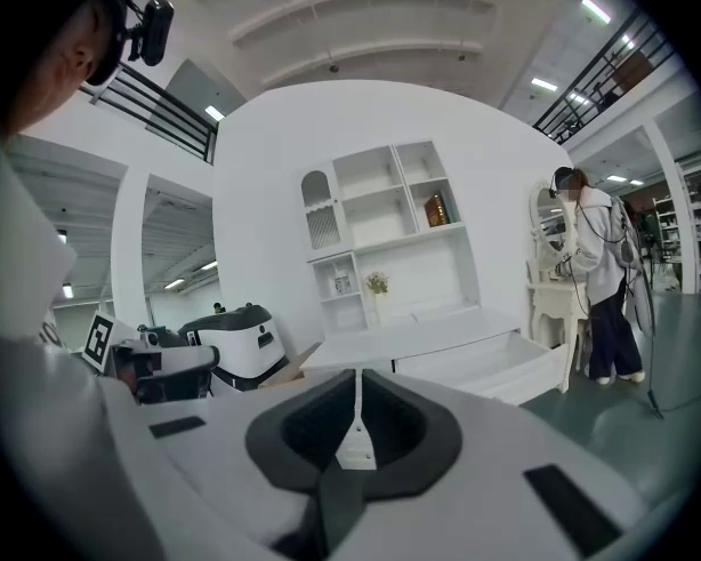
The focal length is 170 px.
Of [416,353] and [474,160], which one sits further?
[474,160]

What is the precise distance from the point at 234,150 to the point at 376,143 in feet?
5.192

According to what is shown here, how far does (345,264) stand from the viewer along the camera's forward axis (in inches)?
43.74

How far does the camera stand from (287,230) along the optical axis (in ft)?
4.415

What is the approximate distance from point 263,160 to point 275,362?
178.6 cm

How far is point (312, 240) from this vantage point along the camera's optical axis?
3.448 feet

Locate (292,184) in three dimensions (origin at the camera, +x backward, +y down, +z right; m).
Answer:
(-1.067, -0.655, -0.396)

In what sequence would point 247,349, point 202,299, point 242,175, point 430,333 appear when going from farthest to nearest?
point 202,299, point 242,175, point 247,349, point 430,333

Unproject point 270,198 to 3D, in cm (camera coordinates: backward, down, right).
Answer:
(-137.6, -72.8, -71.4)

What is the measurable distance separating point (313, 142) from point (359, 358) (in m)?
1.711

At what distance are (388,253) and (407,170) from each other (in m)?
0.675

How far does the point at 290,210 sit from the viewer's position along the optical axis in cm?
133.7

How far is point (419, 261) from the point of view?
3.818 feet

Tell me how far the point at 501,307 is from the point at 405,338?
0.949 metres

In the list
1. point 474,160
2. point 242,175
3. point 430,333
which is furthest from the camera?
point 242,175

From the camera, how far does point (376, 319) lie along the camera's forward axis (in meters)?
1.105

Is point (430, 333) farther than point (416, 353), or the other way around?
point (430, 333)

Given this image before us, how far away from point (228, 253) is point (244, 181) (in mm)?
731

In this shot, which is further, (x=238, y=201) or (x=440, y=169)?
(x=238, y=201)

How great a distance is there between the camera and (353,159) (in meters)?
1.050

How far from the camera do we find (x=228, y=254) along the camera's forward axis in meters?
1.498

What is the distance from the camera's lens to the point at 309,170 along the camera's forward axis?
1.042 meters

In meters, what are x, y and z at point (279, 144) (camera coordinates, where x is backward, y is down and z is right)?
(-1.355, -1.307, -0.694)
